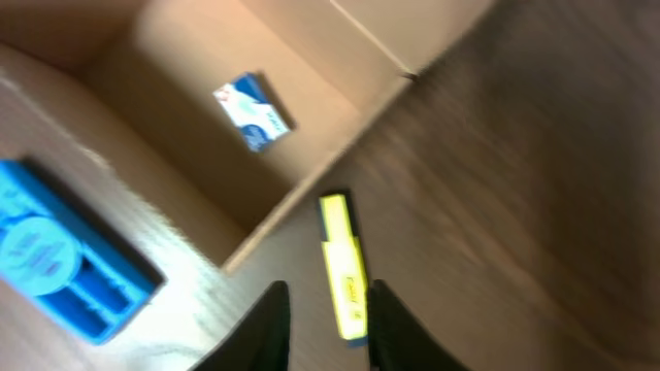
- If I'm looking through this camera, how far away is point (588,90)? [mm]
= 273
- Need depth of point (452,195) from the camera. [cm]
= 26.7
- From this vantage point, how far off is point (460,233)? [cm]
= 26.7
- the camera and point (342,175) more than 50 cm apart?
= No
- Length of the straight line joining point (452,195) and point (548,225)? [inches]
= 3.3
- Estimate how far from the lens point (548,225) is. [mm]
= 271
